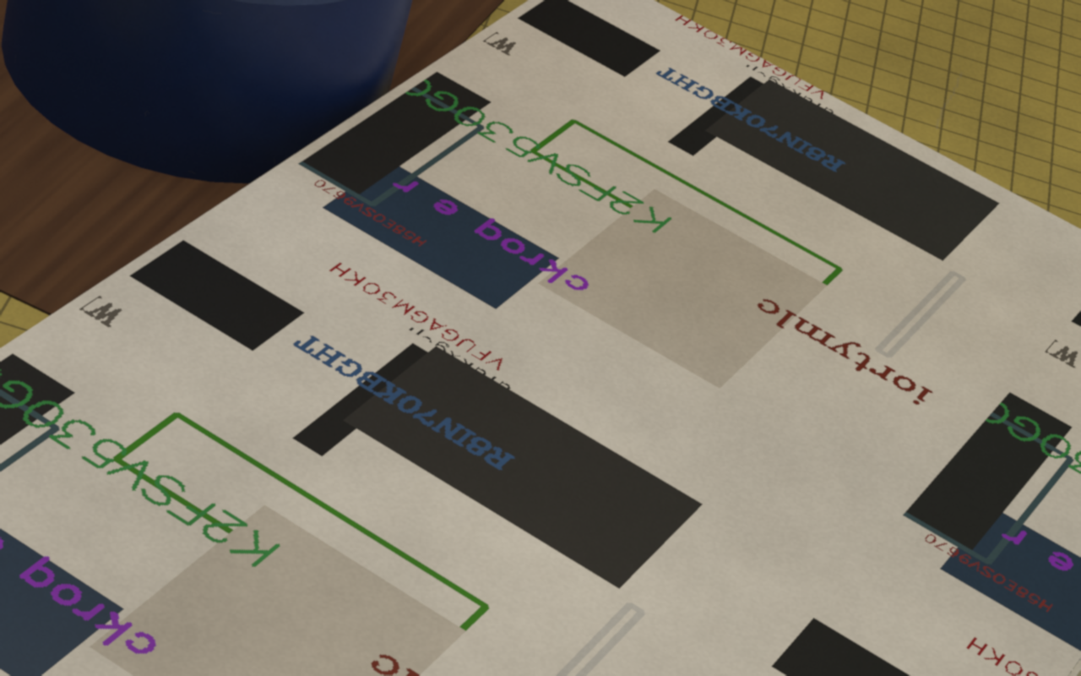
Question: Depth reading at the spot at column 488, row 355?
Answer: 47.9 cm

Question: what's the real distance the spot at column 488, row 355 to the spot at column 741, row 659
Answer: 7.5 cm

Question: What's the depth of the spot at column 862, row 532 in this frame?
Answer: 46.6 cm

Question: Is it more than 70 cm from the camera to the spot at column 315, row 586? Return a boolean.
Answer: false

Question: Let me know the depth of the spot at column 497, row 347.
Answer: 48.1 cm

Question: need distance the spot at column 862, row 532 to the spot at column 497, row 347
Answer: 7.0 cm

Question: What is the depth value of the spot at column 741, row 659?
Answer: 43.5 cm

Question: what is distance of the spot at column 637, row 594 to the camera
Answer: 44.1 cm

